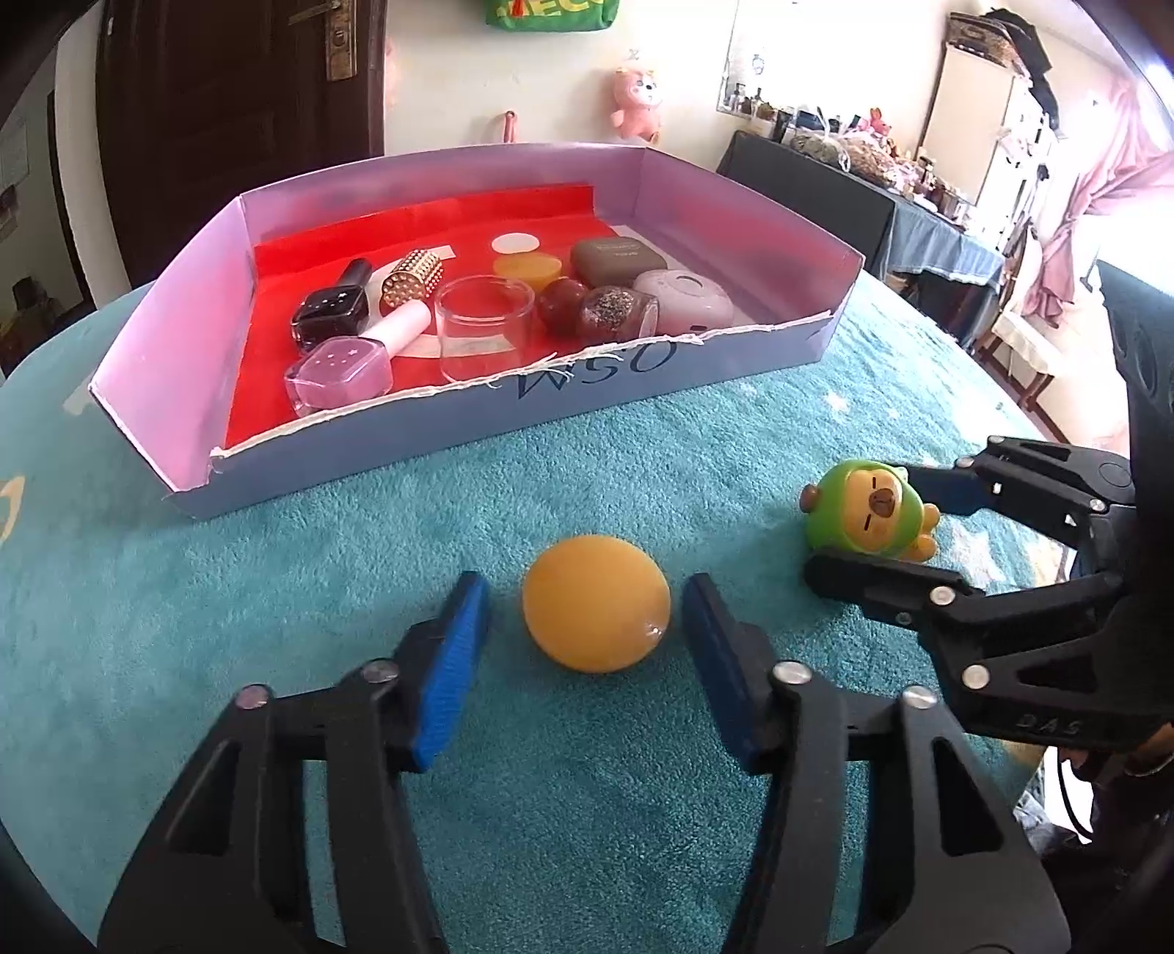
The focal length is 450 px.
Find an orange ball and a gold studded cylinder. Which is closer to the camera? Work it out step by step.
Orange ball: pixel (596, 601), depth ≈ 10.5 cm
Gold studded cylinder: pixel (417, 273), depth ≈ 20.2 cm
Comparison: 10.5 < 20.2
Answer: orange ball
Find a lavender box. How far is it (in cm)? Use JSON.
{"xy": [674, 216], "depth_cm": 30.2}
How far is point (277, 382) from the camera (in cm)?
17.0
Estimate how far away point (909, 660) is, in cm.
11.6
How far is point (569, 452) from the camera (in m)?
0.163
